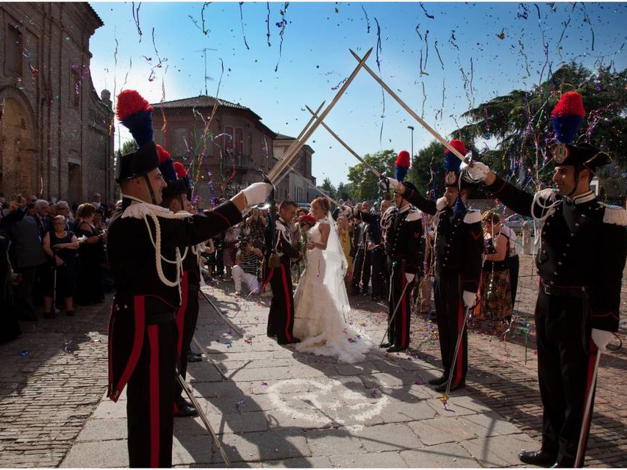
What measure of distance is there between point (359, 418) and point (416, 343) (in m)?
2.85

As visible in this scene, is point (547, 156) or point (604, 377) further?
point (547, 156)

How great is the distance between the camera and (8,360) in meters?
5.62

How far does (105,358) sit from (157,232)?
13.1 ft

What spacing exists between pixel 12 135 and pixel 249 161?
2069 centimetres

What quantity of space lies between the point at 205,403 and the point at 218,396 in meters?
0.20

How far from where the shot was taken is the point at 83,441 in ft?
11.6

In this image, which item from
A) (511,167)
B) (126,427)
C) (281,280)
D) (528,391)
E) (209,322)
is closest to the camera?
(126,427)

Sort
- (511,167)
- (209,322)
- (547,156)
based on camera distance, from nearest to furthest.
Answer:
1. (209,322)
2. (547,156)
3. (511,167)

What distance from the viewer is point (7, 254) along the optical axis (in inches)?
257

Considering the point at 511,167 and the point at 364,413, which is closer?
the point at 364,413

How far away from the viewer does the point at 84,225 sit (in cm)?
890

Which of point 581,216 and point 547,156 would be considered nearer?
point 581,216

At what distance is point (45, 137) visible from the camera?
1599cm

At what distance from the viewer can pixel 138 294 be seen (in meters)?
2.73

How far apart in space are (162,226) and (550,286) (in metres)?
2.77

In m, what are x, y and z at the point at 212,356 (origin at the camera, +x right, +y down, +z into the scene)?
(-1.36, 1.64, 5.86)

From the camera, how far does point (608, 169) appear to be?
85.6ft

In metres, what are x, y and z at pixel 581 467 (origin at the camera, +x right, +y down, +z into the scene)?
(1.82, 1.58, 2.95)

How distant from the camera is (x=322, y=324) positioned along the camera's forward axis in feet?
21.0

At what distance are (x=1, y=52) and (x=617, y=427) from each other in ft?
55.4

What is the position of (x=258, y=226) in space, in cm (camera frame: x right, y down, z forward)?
(-132, -20, 1043)

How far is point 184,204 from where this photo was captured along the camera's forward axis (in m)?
4.46
